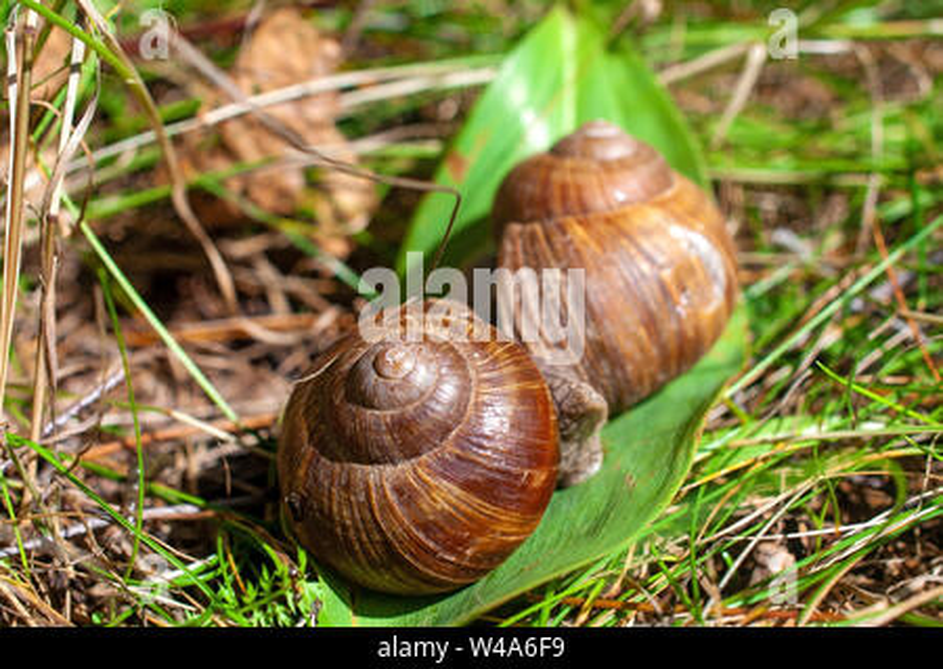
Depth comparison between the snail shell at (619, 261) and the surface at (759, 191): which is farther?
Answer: The surface at (759, 191).
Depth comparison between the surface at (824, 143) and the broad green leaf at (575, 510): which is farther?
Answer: The surface at (824, 143).
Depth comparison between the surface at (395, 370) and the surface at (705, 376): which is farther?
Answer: The surface at (705, 376).
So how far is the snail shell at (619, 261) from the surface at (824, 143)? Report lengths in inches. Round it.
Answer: 3 inches.
